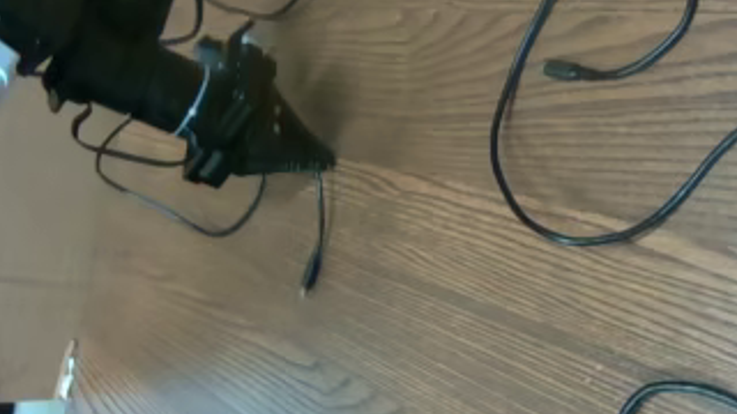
Query: From the camera, how far is point (17, 293)? (Unit: mm) Tell me briefly.
Result: Roughly 910mm.
Query: From the camera, how far is point (298, 100)? (Unit: mm) Tell me briefly.
Result: Roughly 668mm.
Query: From the camera, how far is point (125, 157)? (Unit: mm) Tell me briefly.
Result: Roughly 903mm.
Query: From the camera, how far is point (47, 348)? (Unit: mm) Tell me briefly.
Result: Roughly 948mm.
Query: From the camera, how far is point (367, 403)? (Unit: mm) Tell me briefly.
Result: Roughly 556mm.
Query: From the camera, how far is point (72, 31)? (Unit: mm) Tell me briefly.
Result: Roughly 487mm.
Query: Depth reading at point (139, 221)? (Unit: mm) Tell me briefly.
Result: About 872mm from the camera.
Query: how far between point (17, 293) and point (47, 348)
(Unit: mm) Tell me briefly.
Result: About 84mm, straight-line.
